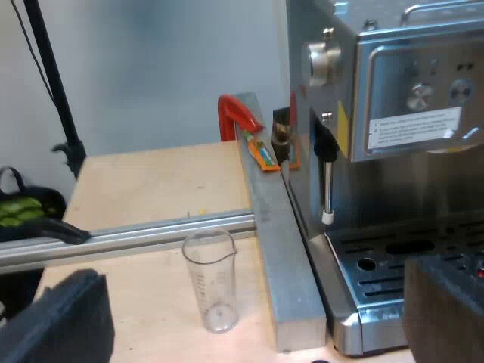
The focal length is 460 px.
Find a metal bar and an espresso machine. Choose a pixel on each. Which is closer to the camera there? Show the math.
Metal bar: at (24, 255), depth ≈ 60.3 cm
Espresso machine: at (386, 188), depth ≈ 52.1 cm
Comparison: 52.1 < 60.3
Closer: espresso machine
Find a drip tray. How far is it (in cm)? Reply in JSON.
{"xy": [372, 253], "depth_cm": 50.8}
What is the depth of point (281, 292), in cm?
48.2
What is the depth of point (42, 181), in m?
1.531
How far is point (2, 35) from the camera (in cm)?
125.0
